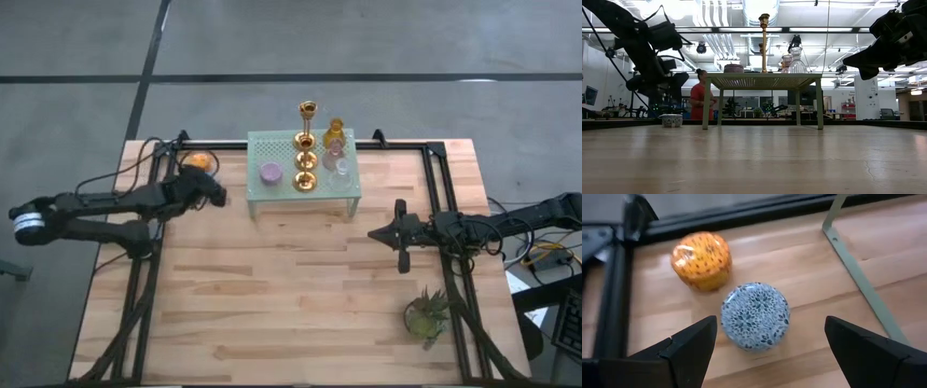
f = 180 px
pointing line of jaws within 3 centimeters of the orange cup at pixel x=701, y=260
(A) Yes (B) No
Answer:
B
Along the tool's pointing axis, how far past the tip is the orange cup at pixel x=701, y=260?
(A) 20.4 centimeters (B) 12.9 centimeters (C) 8.2 centimeters (D) 32.2 centimeters
Answer:
C
